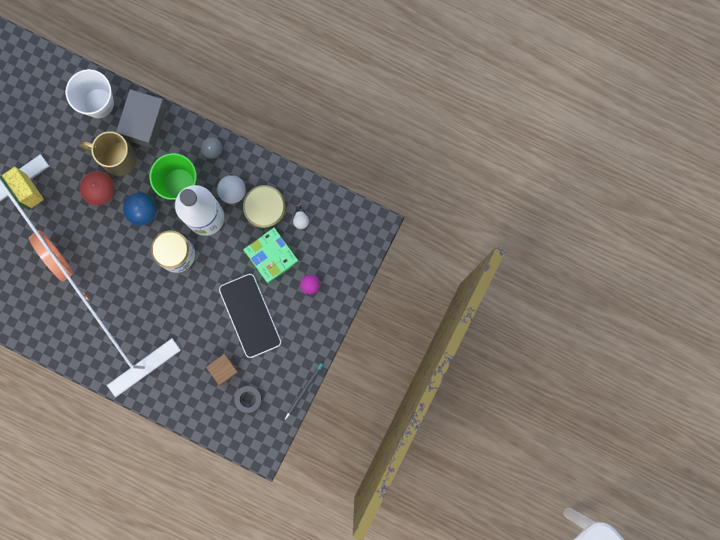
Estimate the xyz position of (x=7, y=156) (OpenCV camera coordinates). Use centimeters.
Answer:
(-71.5, -23.0, 289.4)

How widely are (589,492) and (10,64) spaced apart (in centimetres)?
181.2

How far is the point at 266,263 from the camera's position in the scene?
2.85 meters

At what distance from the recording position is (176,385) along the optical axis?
9.370ft

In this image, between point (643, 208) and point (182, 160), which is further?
point (643, 208)

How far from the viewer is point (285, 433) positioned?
2.85 metres

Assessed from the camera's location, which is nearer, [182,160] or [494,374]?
[182,160]

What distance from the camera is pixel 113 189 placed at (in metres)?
2.85

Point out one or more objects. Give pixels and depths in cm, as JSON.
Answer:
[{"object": "cup", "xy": [172, 175], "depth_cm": 288.7}]

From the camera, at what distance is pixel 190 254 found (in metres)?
2.80

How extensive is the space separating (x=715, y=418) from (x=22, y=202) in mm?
1904

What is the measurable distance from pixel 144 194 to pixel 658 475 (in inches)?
63.78

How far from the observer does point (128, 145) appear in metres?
2.80

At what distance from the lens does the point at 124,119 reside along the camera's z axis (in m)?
2.82

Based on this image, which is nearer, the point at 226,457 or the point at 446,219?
the point at 226,457

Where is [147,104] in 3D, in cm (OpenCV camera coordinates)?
(-42.1, -32.7, 282.6)

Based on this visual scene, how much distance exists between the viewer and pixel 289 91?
12.364ft

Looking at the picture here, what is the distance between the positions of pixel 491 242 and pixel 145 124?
1213mm
